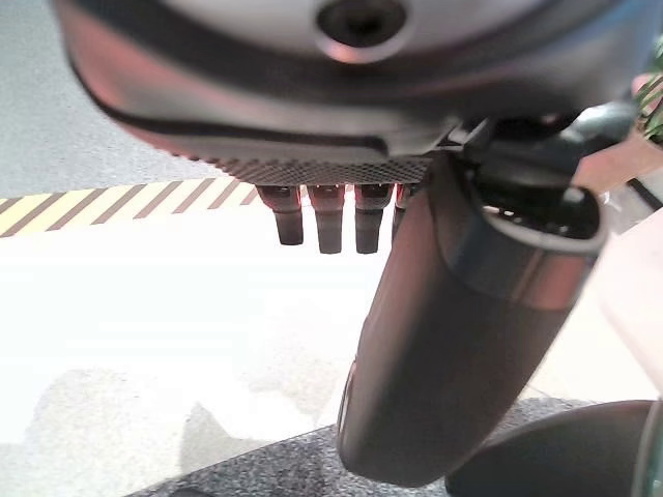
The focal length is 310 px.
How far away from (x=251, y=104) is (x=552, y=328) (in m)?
0.06

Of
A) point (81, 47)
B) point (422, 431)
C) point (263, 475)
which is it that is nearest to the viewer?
point (81, 47)

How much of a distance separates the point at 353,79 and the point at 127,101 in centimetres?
3.2

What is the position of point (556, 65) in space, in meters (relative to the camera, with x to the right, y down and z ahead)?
(0.025, -0.023, 0.037)

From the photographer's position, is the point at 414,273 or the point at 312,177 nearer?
the point at 414,273

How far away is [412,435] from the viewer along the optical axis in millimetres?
95

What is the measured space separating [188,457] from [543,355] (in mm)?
512

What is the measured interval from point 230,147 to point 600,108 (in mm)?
79

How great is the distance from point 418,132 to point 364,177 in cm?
5.1

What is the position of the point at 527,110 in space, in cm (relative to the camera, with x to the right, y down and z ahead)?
(2.4, -2.0, 4.2)

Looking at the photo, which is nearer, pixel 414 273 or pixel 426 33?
pixel 426 33

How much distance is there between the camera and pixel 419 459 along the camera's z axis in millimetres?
102

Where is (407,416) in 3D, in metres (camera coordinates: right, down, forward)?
(0.018, 0.045, 0.091)

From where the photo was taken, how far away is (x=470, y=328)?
5.8 centimetres

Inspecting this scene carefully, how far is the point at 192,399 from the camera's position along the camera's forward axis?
0.47 m

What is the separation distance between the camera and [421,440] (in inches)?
3.72

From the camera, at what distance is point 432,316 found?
0.195ft

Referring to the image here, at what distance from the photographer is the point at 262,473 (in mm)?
435

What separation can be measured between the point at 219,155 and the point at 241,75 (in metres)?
0.02

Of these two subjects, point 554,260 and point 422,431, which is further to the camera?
point 422,431

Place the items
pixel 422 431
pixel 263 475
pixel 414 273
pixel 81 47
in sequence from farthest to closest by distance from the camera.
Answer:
1. pixel 263 475
2. pixel 422 431
3. pixel 414 273
4. pixel 81 47

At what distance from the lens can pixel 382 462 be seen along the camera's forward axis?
0.368 feet

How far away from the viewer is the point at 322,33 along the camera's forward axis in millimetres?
40
